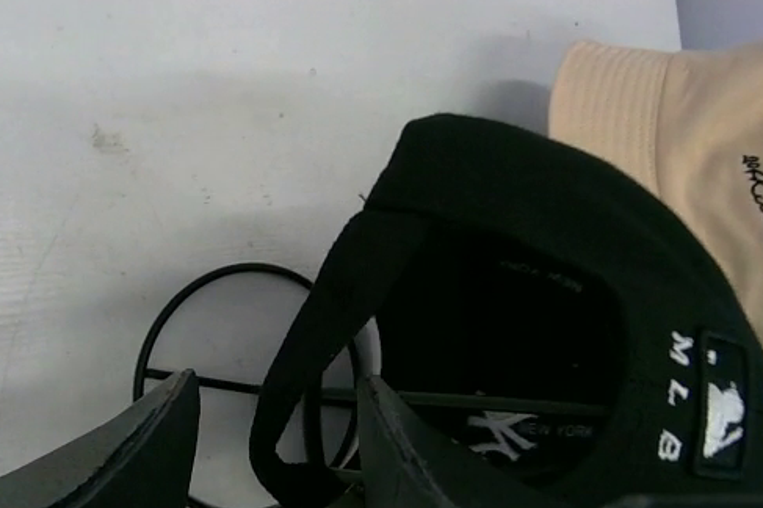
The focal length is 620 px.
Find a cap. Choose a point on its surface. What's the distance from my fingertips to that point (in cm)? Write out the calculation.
Where the fingertips would meet: pixel (279, 383), depth ≈ 14.9 cm
Cap: pixel (497, 212), depth ≈ 15.0 cm
Forward = object depth - fingertip depth = 15.0 - 14.9 = 0.1 cm
Right of the fingertips ≈ 5.3 cm
Down from the fingertips ≈ -4.2 cm
Distance = sqrt(forward^2 + right^2 + down^2) = sqrt(0.1^2 + 5.3^2 + (-4.2)^2) = 6.8 cm
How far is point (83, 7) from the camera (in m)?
0.30
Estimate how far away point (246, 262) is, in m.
0.35
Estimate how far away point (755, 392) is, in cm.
14.3
